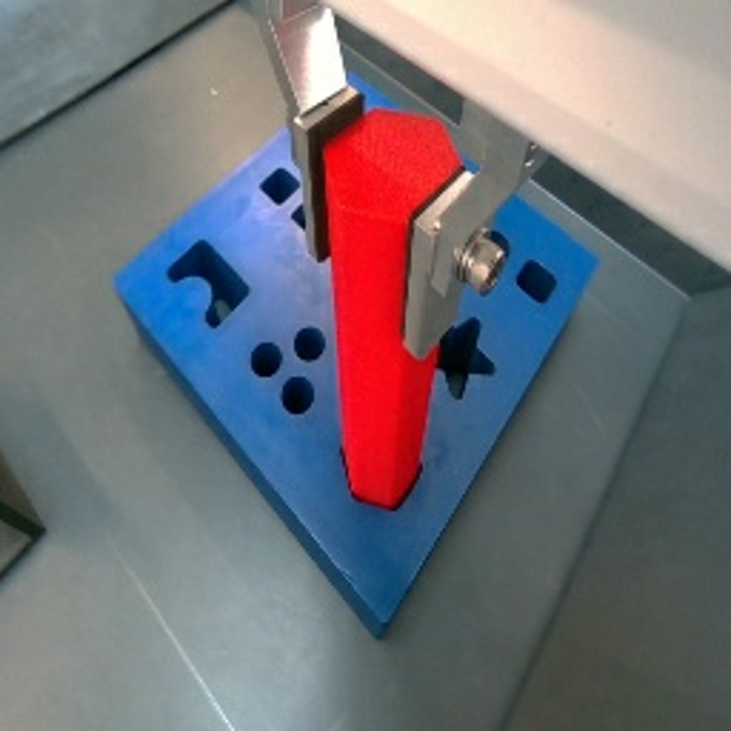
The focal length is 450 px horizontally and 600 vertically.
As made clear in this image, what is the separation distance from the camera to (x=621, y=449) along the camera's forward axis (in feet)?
0.982

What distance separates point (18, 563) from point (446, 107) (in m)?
0.427

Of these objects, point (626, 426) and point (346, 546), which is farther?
point (626, 426)

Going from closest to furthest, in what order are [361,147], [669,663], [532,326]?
[361,147] < [669,663] < [532,326]

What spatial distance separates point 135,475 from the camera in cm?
28.4

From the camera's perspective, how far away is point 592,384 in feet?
1.044

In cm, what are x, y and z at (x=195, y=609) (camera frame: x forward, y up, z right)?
(25.4, -10.5, -9.3)

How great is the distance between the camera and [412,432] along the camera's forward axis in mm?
193

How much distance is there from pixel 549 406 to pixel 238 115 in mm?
338

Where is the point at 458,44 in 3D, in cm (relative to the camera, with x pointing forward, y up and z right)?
(7.9, 4.3, 1.8)

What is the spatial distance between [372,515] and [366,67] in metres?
0.366

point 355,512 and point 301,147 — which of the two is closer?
point 301,147

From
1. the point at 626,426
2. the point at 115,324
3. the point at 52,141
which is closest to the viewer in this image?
the point at 626,426

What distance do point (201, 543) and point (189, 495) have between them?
0.99 inches

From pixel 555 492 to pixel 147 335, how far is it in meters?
0.274

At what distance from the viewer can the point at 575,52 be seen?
6.5 cm

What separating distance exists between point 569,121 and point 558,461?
0.258m

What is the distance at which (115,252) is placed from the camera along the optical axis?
0.355 metres

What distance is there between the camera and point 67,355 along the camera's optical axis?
31.7 centimetres

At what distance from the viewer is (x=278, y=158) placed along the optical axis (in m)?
0.324

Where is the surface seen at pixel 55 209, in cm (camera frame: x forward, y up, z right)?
(37.1, 9.8, -25.4)

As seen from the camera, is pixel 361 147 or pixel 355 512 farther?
pixel 355 512

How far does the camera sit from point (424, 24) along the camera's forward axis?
0.083 metres
